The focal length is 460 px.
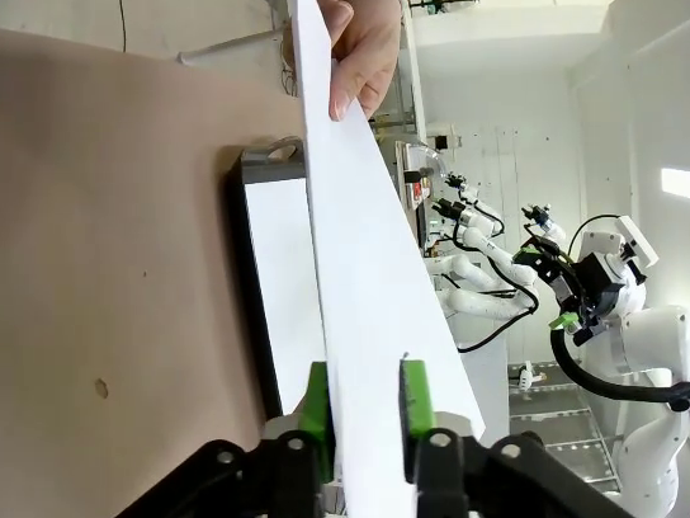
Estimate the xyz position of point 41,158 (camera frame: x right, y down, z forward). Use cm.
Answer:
(-19.2, -6.2, 24.1)

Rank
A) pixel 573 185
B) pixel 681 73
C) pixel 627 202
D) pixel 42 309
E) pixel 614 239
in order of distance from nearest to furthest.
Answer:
pixel 42 309, pixel 614 239, pixel 681 73, pixel 627 202, pixel 573 185

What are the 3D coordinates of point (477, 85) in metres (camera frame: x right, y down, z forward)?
(1.372, -1.799, 4.404)

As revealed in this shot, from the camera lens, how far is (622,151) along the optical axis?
11.598 ft

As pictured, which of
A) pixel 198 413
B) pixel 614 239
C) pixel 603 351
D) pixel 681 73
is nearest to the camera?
pixel 198 413

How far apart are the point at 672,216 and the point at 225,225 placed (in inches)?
138.57

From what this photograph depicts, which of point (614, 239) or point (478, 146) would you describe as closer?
point (614, 239)

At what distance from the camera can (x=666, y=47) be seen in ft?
8.38

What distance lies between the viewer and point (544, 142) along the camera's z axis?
436.6 centimetres

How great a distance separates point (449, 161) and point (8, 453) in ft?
15.71

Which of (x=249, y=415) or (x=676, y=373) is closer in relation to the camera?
(x=249, y=415)

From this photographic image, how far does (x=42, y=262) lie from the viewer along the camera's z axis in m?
0.24

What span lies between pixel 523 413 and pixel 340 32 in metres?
5.75

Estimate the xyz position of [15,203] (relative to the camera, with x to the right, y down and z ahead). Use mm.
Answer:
(-195, -31, 222)

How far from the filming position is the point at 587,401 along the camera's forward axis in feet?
16.30

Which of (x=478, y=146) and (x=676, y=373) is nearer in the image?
(x=676, y=373)

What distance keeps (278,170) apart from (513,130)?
4.41 m

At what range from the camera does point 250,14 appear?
247.2cm

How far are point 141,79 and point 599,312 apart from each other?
0.59 meters

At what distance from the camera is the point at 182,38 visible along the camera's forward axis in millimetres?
1816

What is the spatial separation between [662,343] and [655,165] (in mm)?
3306

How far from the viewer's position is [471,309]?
2270 mm

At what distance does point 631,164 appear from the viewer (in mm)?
3397
